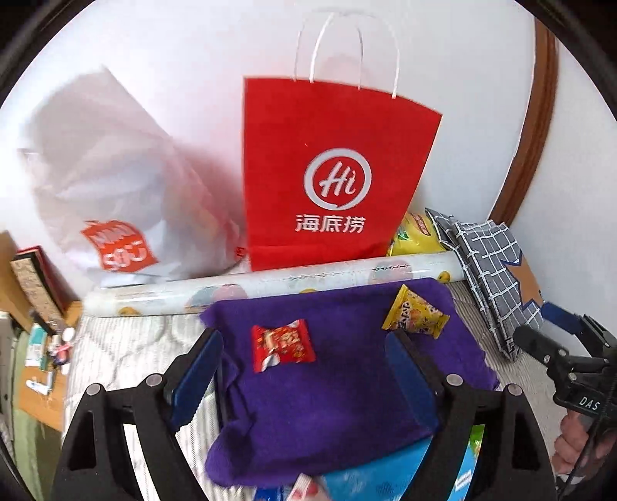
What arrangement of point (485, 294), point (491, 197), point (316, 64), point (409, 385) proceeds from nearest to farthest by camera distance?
point (409, 385), point (316, 64), point (485, 294), point (491, 197)

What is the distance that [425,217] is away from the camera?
45.4 centimetres

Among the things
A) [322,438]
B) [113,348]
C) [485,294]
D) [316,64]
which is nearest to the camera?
[322,438]

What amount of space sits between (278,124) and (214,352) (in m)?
0.215

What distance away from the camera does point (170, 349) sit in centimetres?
25.3

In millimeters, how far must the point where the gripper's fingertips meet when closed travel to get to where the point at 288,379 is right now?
147

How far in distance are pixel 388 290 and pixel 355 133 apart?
0.700 ft

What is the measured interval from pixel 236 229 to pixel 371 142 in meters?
0.248

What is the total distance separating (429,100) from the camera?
12.10 inches

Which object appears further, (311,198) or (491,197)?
(491,197)

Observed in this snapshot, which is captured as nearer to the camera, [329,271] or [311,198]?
[311,198]

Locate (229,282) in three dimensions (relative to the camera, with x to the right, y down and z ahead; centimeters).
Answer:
(-9.2, 1.8, 28.3)

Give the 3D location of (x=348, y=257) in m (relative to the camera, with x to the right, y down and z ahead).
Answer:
(0.067, -0.016, 0.363)

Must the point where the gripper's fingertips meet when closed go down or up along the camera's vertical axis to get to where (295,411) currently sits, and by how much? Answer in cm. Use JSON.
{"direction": "down", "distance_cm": 11.9}

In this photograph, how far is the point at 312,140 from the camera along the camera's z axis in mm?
228

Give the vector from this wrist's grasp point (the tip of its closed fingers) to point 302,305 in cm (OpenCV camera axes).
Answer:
(-0.2, 1.3, 16.6)

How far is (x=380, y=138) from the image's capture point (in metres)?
0.231

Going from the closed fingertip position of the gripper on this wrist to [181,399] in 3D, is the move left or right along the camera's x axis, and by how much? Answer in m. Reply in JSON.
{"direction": "left", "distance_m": 0.042}

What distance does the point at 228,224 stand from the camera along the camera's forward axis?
0.340 m

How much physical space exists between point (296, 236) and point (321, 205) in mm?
56

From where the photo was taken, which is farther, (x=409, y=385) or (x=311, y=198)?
(x=311, y=198)

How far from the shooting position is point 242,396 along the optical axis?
221 mm

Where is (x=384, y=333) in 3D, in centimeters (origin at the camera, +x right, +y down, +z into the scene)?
(10.9, 8.9, 30.2)

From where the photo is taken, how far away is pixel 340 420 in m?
0.215

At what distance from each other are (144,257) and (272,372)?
204mm

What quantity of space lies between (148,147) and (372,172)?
0.831 feet

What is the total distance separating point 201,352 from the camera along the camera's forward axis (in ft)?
0.285
